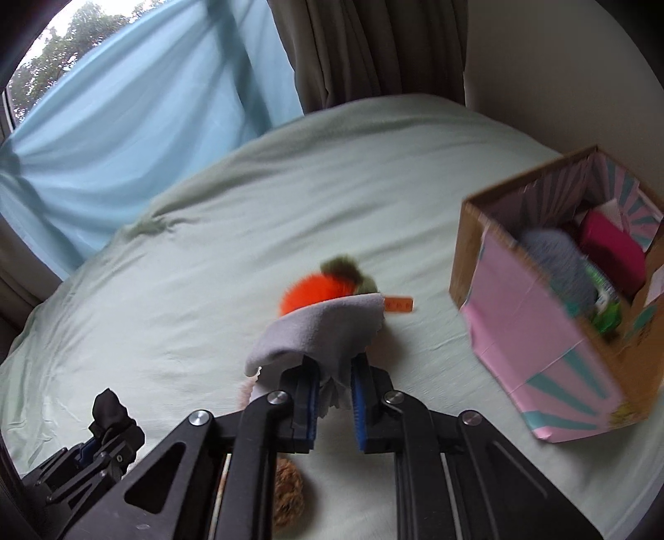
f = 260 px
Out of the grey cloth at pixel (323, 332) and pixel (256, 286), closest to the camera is the grey cloth at pixel (323, 332).
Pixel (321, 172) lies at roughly 38cm from the camera.
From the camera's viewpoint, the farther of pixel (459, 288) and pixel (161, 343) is pixel (161, 343).
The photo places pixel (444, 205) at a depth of 28cm.
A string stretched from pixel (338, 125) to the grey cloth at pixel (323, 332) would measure 48cm.
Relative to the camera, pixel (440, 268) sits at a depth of 23cm.
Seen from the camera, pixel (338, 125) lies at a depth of 44cm.
